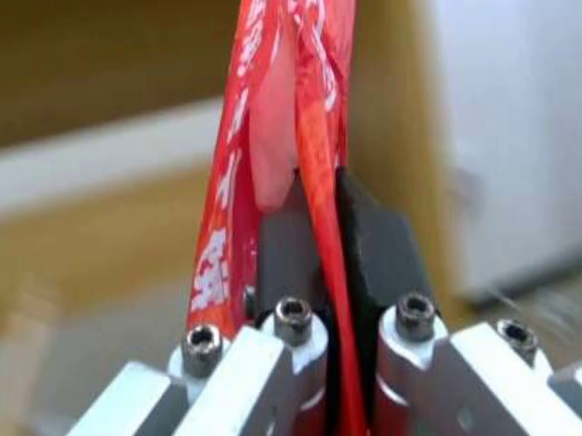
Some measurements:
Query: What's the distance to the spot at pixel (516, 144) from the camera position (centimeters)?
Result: 139 centimetres.
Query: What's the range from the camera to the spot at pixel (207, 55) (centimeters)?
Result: I'd estimate 65 centimetres.
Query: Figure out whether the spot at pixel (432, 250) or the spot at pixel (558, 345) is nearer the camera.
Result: The spot at pixel (432, 250).
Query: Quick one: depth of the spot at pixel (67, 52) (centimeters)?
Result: That's 58 centimetres.
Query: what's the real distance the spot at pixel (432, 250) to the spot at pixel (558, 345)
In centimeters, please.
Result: ~83 centimetres
